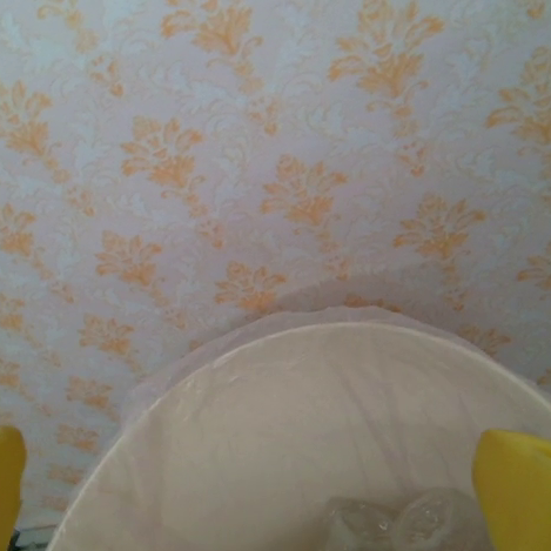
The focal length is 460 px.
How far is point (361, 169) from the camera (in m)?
0.28
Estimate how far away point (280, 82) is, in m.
0.26
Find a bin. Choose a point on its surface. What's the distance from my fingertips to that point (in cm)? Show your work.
Where the fingertips would meet: pixel (252, 450), depth ≈ 9.3 cm
Bin: pixel (301, 410), depth ≈ 31.1 cm
Ahead = object depth - fingertip depth = 31.1 - 9.3 = 21.8 cm
Right of the fingertips ≈ 3.4 cm
Down from the fingertips ≈ 5.5 cm
Total distance = sqrt(ahead^2 + right^2 + down^2) = sqrt(21.8^2 + 3.4^2 + 5.5^2) = 22.7 cm
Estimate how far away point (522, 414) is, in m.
0.19
